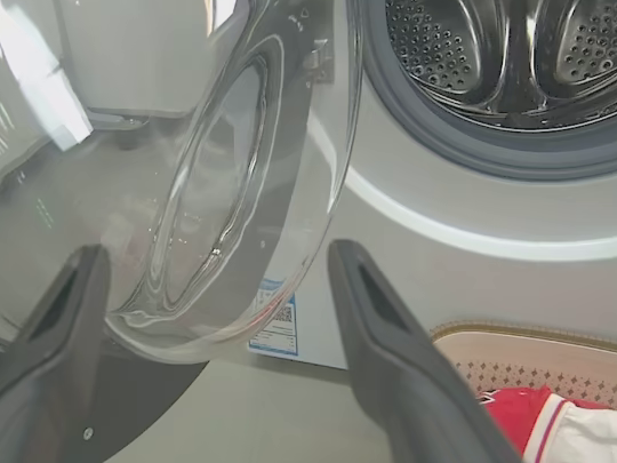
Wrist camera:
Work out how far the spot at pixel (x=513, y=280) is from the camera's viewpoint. 619 millimeters.
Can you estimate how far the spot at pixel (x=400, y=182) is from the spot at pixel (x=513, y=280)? 157 millimeters.
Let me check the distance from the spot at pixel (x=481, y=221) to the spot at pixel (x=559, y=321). 140 millimeters.
